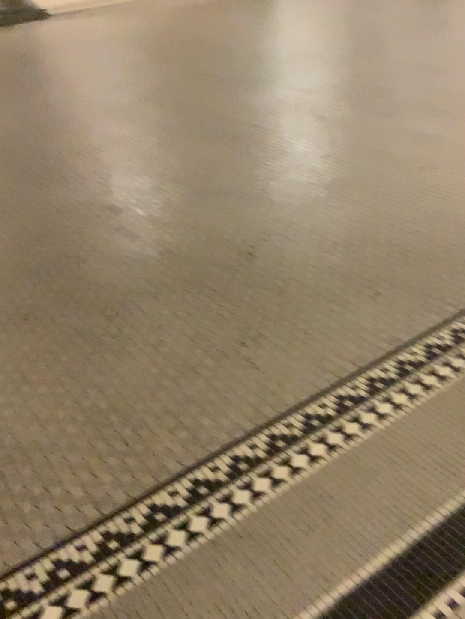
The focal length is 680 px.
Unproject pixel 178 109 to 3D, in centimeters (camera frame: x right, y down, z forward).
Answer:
(-37, -137, 461)

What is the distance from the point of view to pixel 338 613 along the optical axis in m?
1.44

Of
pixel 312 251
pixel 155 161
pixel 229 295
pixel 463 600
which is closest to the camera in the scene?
pixel 463 600

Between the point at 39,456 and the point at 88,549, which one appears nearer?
the point at 88,549

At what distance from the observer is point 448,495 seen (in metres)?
1.65

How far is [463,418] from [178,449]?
79 centimetres

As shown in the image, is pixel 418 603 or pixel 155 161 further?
pixel 155 161

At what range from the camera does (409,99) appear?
14.6 feet

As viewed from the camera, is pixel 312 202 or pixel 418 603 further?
pixel 312 202

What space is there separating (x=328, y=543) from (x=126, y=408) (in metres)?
0.75

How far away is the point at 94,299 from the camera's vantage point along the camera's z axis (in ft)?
8.59

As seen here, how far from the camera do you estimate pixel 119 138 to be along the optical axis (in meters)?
4.22

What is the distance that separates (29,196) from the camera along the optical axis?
11.7 ft

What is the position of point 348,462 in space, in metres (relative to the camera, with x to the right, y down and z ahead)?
(0.30, 0.39, 1.78)

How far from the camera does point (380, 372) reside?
6.81 feet

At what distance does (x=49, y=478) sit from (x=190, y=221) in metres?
1.55

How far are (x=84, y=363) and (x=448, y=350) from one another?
1.17m

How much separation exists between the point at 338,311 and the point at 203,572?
3.57ft

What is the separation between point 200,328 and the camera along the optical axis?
7.81 feet

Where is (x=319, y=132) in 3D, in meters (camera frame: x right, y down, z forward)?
(0.52, -1.07, 4.03)

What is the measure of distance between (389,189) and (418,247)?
0.62 meters

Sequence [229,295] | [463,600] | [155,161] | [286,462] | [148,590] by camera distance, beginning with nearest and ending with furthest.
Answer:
1. [463,600]
2. [148,590]
3. [286,462]
4. [229,295]
5. [155,161]

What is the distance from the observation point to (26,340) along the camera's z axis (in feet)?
7.92
